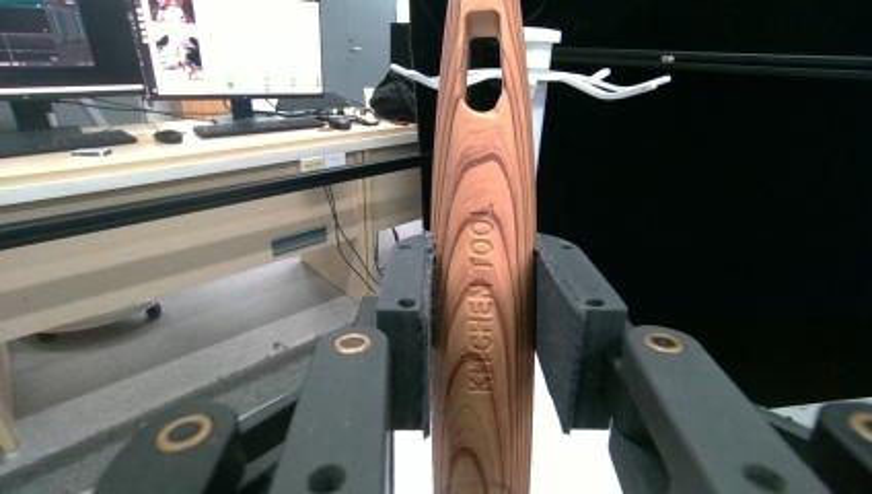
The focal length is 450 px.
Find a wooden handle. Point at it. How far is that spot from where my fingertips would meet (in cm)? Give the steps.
Where the fingertips would meet: at (474, 276), depth ≈ 11.4 cm
Wooden handle: at (482, 221), depth ≈ 9.2 cm
Ahead = object depth - fingertip depth = 9.2 - 11.4 = -2.2 cm
Right of the fingertips ≈ 0.0 cm
Down from the fingertips ≈ -1.3 cm
Straight-line distance = √(ahead² + right² + down²) = √((-2.2)² + 0.0² + (-1.3)²) = 2.6 cm
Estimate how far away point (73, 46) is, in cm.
134.2
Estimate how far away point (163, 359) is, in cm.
157.8
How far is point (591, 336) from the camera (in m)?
0.07
